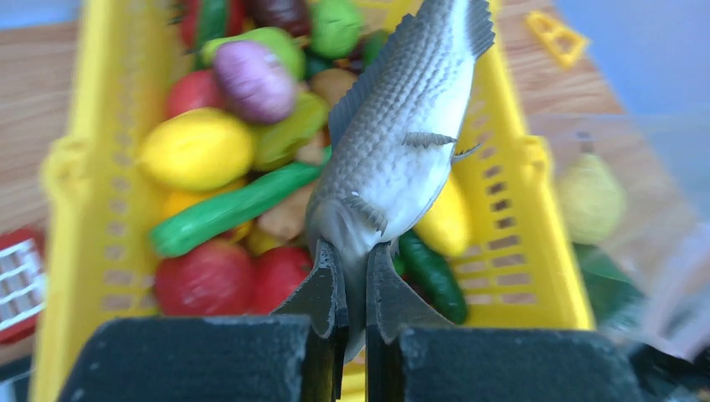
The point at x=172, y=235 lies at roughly 26cm from the camera.
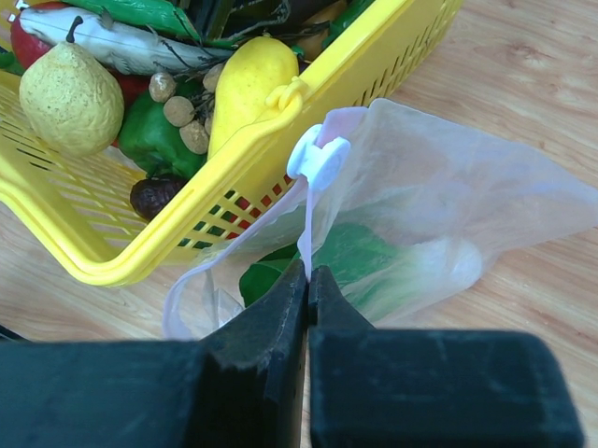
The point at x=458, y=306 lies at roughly 42cm from the camera.
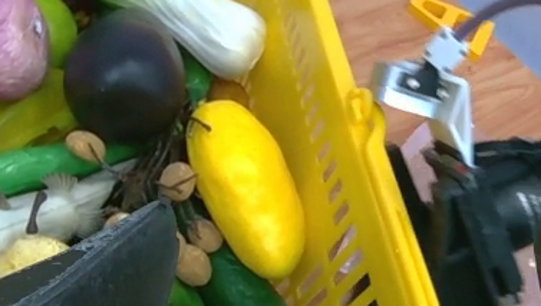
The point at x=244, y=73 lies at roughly 50cm from the camera.
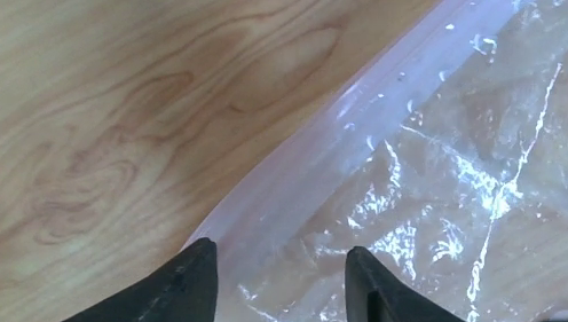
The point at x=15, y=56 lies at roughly 17cm from the camera.
